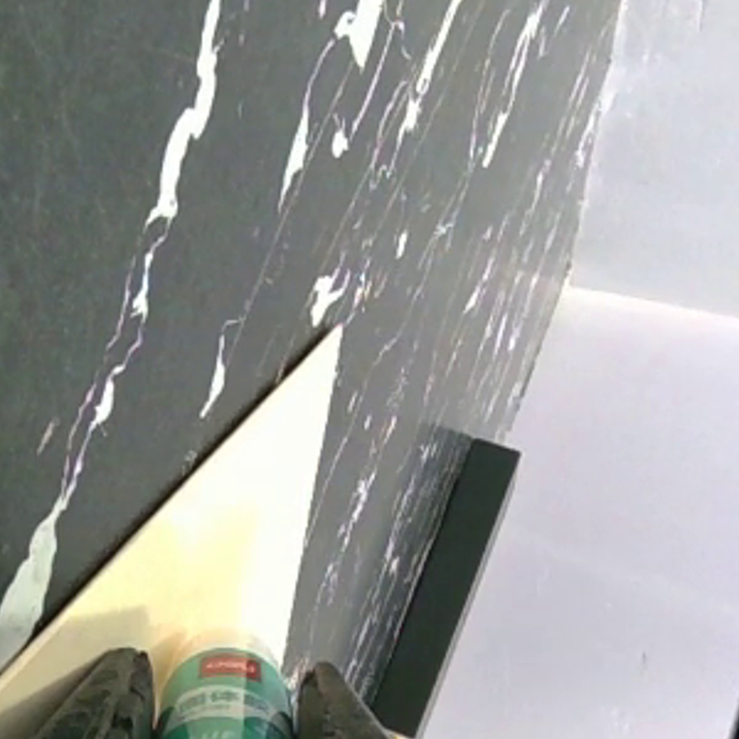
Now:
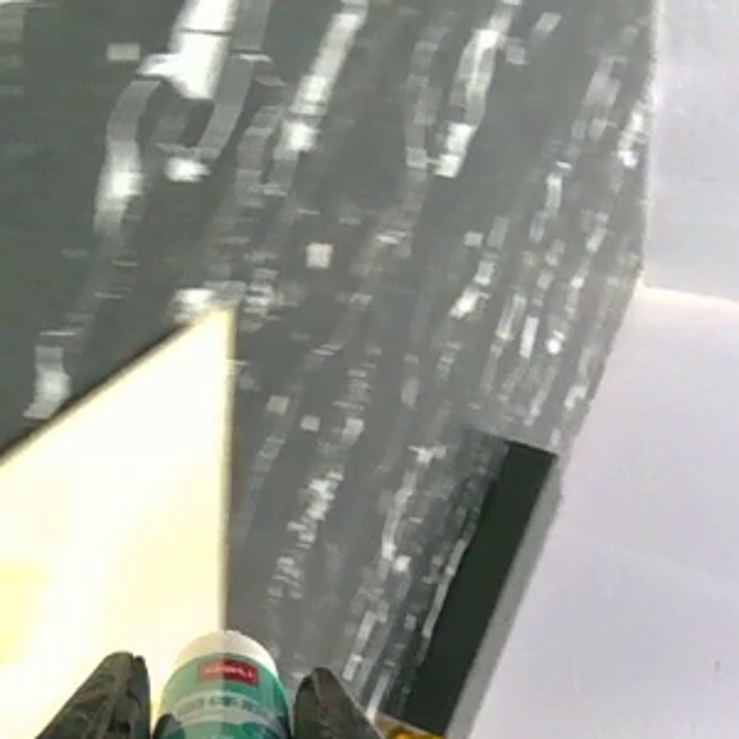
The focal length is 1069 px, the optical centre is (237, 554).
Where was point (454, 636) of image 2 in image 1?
[419, 636]
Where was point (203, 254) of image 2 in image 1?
[334, 239]
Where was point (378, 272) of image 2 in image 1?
[430, 264]
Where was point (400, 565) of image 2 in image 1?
[393, 566]
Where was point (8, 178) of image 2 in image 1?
[222, 139]
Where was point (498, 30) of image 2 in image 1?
[537, 18]
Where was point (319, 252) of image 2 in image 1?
[401, 241]
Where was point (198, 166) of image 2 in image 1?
[344, 140]
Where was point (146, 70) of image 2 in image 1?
[339, 29]
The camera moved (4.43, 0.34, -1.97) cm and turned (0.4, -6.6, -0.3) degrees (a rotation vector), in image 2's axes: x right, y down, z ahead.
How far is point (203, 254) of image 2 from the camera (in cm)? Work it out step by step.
Same point in image 1: (334, 239)
Lens distortion: small
Without the rotation = (334, 239) rotated by (-0.4, 6.6, 0.3) degrees = (461, 243)
Parallax in x = 461 - 203 = 258 px
Pixels from centre = 461 - 237 = 224 px
Depth = (focal length * move right - pixels from centre * move ahead) / parallax = (1069 * 4.43 - 224 * (-1.97)) / 258 = (4735.67 - (-441.28)) / 258 = 5176.95 / 258 = 20.1 cm
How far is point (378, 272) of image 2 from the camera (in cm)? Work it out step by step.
Same point in image 1: (430, 264)
Lens distortion: small
Without the rotation = (430, 264) rotated by (-0.4, 6.6, 0.3) degrees = (562, 265)
Parallax in x = 562 - 378 = 184 px
Pixels from centre = 562 - 237 = 325 px
Depth = (focal length * move right - pixels from centre * move ahead) / parallax = (1069 * 4.43 - 325 * (-1.97)) / 184 = (4735.67 - (-640.25)) / 184 = 5375.92 / 184 = 29.2 cm
